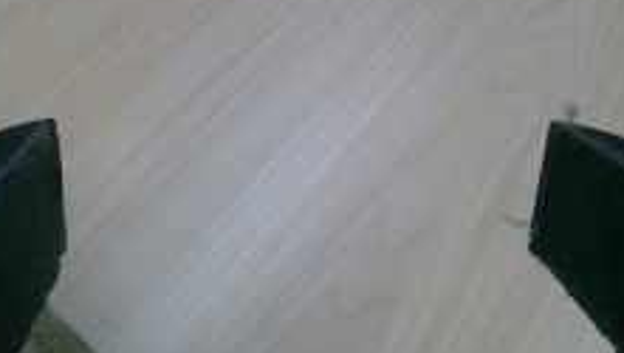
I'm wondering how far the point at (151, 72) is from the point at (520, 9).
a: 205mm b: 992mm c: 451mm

a

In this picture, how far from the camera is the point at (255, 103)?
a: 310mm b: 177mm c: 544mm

a

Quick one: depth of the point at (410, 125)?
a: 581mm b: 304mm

b

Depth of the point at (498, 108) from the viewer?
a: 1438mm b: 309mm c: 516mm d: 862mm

b

